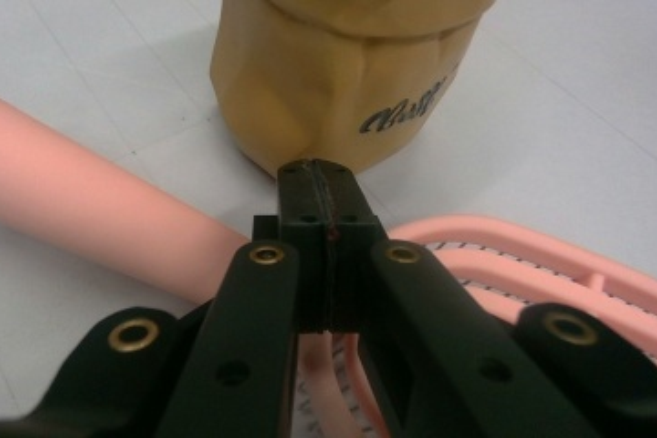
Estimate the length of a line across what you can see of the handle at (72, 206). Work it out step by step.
Physical size ≈ 2.5 cm
Opposite edges: (57, 245), (94, 154)
Size in the image = sqrt((94 - 57)^2 + (245 - 154)^2) = 98 px
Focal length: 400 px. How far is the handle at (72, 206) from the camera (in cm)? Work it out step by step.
Distance from the camera = focal length * physical size / size in the image = 400 * 2.5 / 98 = 10.2 cm
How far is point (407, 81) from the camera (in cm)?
10.6
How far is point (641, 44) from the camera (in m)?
0.213
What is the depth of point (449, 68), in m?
0.118
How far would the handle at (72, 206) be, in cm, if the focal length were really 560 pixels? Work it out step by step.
Distance from the camera = focal length * physical size / size in the image = 560 * 2.5 / 98 = 14.3 cm
